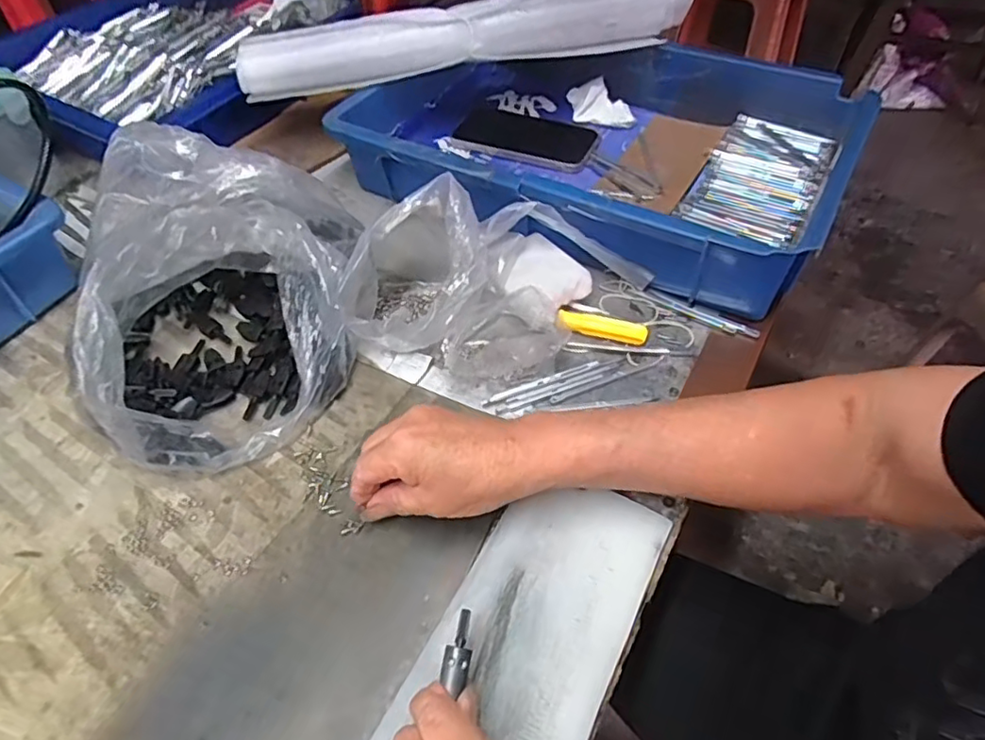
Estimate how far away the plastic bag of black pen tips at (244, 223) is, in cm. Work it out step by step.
Opposite edges: (202, 135), (204, 474)
True size ≈ 24.4 cm
Size in the image = sqrt((204 - 202)^2 + (474 - 135)^2) = 339 px
Focal length ≈ 610 px
Distance = focal length * true size / size in the image = 610 * 24.4 / 339 = 43.9 cm
